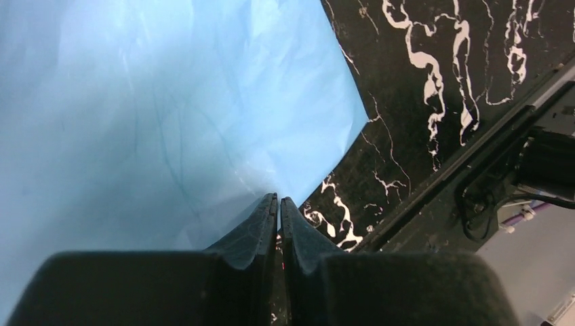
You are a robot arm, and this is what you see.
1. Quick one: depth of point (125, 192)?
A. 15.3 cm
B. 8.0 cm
A
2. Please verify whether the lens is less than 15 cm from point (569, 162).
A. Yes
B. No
B
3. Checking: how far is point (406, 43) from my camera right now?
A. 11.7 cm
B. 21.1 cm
B
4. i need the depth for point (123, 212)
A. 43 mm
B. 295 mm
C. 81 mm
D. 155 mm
D
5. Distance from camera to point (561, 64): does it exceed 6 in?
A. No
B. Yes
B
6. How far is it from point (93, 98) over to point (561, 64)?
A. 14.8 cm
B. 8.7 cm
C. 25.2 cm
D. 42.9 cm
D
